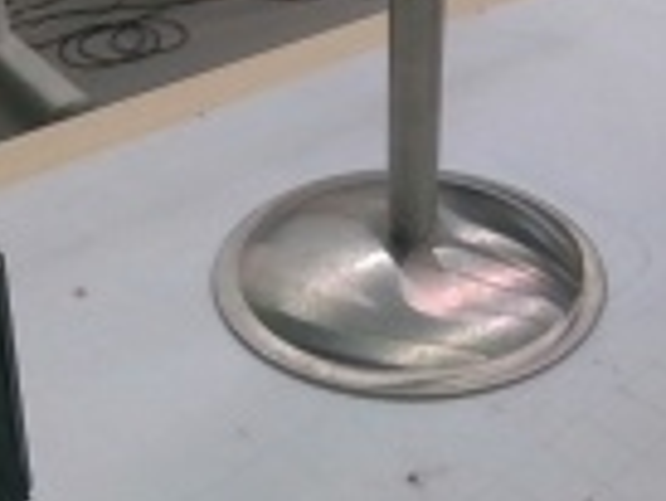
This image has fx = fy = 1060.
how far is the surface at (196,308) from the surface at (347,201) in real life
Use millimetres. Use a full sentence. The segment joining the surface at (347,201) and the surface at (196,308) has a length of 86 millimetres.
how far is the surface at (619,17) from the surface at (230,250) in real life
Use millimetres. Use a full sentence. The segment joining the surface at (230,250) and the surface at (619,17) has a length of 330 millimetres.
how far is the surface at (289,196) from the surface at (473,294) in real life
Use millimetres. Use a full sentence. The segment joining the surface at (473,294) and the surface at (289,196) has a length of 101 millimetres.
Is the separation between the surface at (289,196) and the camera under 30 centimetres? no
